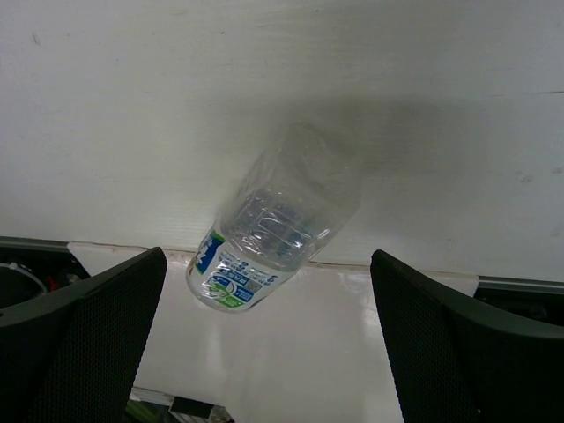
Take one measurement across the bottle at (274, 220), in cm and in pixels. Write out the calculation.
Actual size ≈ 16.1 cm
Endpoints: (203, 302), (346, 140)
Size in the image = √((346 - 203)² + (302 - 140)²) = 216 px
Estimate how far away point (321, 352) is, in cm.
44.1
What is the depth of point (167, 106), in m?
0.229
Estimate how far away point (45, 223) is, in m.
0.366
